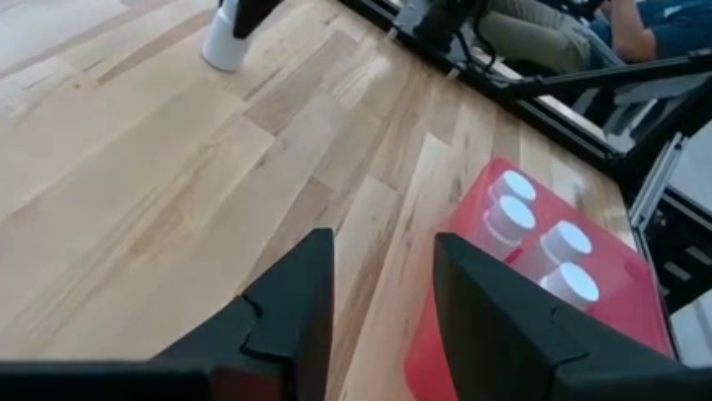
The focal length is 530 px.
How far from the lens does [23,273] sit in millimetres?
280

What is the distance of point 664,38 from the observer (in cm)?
201.4

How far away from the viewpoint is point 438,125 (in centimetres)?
64.9

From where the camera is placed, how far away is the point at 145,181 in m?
0.365

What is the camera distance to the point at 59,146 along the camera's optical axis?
0.346 meters

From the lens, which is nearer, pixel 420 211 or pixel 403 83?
pixel 420 211

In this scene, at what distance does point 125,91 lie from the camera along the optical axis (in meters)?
0.414

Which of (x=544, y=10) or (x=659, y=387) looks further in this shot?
(x=544, y=10)

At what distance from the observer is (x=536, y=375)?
0.065 meters

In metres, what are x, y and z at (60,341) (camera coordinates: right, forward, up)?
(-0.151, 0.268, -0.072)

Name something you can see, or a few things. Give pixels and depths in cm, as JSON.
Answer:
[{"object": "person", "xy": [678, 4], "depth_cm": 202.4}]

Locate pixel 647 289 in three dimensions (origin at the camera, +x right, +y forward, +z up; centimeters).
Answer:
(26.4, 48.4, -8.0)

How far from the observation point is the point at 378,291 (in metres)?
0.406

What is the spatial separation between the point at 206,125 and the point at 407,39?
42.6 centimetres

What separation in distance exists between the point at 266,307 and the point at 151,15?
512 mm

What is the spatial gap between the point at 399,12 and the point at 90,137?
1.790ft

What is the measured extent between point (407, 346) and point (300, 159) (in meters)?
0.185

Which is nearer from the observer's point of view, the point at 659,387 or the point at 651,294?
the point at 659,387
